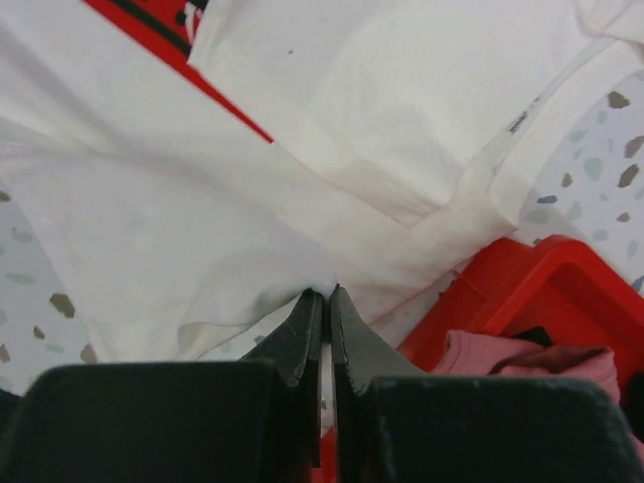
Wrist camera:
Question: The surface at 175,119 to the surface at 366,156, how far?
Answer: 12.4 cm

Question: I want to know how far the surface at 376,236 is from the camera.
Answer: 28.8 cm

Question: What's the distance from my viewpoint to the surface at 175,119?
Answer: 24.2 cm

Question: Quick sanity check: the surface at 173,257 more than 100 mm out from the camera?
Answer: Yes

